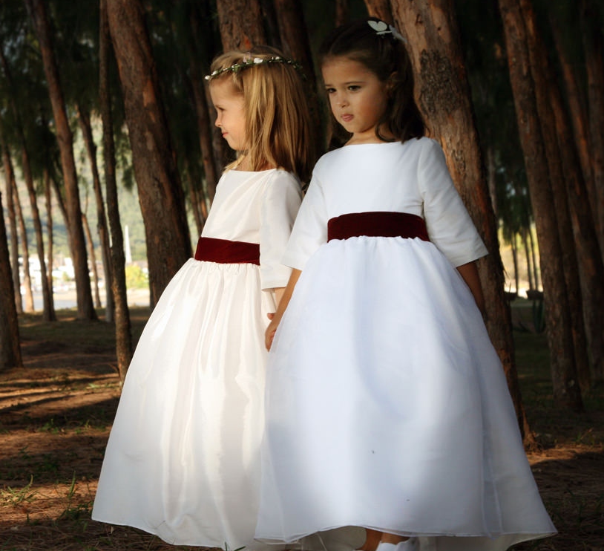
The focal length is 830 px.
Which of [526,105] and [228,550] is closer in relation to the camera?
[228,550]

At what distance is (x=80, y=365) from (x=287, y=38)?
5168mm

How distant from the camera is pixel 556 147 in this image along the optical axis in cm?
808

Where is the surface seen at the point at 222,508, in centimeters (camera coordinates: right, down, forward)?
(-24, 71, 251)

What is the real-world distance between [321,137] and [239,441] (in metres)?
2.18

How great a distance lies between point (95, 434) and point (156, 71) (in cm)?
252

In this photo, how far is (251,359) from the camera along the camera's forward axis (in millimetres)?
2603

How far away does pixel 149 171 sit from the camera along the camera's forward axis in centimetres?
559

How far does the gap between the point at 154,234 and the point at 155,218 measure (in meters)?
0.11

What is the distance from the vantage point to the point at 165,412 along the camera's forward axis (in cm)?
263

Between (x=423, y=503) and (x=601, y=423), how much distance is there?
4.95 meters

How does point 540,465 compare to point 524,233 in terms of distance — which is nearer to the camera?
point 540,465

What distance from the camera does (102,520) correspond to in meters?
2.64

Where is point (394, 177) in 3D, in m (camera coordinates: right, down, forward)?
(0.28, -0.30, 2.51)

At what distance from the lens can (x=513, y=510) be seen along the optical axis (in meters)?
2.32

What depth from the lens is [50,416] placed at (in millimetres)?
6163

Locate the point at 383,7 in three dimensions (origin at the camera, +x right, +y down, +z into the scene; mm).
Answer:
(566, -1852, 5728)

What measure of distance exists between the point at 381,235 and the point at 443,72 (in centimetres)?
236

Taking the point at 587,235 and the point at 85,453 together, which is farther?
the point at 587,235

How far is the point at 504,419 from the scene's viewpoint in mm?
2355

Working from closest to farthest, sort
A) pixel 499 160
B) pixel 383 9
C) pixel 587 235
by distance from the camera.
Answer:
pixel 383 9 → pixel 587 235 → pixel 499 160

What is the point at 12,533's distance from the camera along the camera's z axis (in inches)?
117

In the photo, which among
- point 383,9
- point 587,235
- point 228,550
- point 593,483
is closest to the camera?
point 228,550
